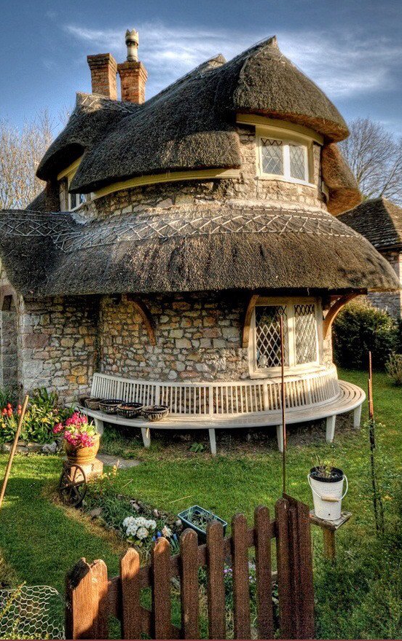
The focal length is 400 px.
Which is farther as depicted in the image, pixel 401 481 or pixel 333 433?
pixel 333 433

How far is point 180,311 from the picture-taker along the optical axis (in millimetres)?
7477

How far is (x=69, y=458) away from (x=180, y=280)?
3089mm

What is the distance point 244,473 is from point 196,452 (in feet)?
3.97

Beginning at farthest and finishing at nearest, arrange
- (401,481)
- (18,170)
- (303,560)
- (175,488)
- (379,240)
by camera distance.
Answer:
(18,170) → (379,240) → (175,488) → (401,481) → (303,560)

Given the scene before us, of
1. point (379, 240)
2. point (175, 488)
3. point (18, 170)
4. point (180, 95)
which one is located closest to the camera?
point (175, 488)

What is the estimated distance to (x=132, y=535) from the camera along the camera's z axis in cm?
428

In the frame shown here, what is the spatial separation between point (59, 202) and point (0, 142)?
1115cm

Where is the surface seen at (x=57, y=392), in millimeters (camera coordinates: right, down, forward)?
(-3116, 1550, 8706)

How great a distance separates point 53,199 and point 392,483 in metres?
11.4

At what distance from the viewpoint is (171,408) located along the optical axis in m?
7.45

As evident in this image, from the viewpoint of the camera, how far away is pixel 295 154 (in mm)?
8331

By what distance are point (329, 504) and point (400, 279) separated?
40.2 ft

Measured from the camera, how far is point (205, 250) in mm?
6661

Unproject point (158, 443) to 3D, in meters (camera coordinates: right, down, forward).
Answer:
(-0.78, 2.25, 7.42)

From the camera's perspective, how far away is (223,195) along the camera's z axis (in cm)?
777

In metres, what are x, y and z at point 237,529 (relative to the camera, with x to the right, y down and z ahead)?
(0.21, 1.25, 2.44)

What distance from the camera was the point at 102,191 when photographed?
8.84 meters

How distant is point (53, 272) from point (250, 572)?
6.64 m

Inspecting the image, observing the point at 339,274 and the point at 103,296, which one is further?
the point at 103,296

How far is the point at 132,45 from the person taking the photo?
12.3 metres

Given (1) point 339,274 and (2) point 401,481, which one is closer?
(2) point 401,481

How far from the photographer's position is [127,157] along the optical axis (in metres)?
7.89
